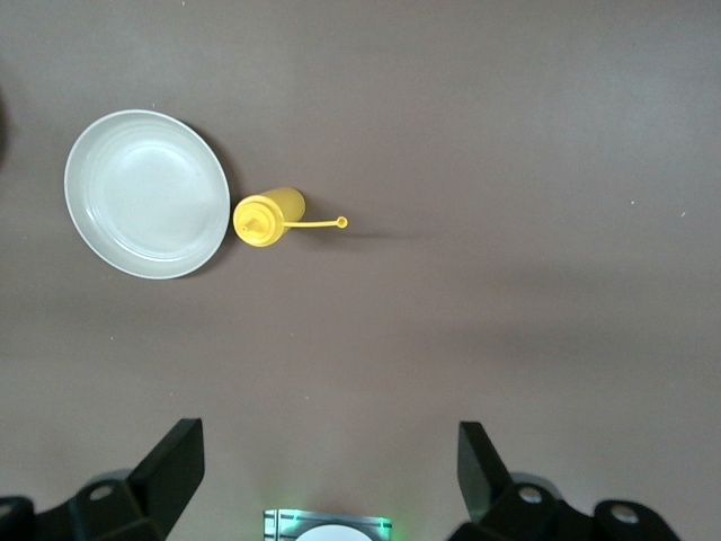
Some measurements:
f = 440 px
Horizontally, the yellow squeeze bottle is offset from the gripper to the left.
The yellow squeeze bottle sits 387 mm from the camera.
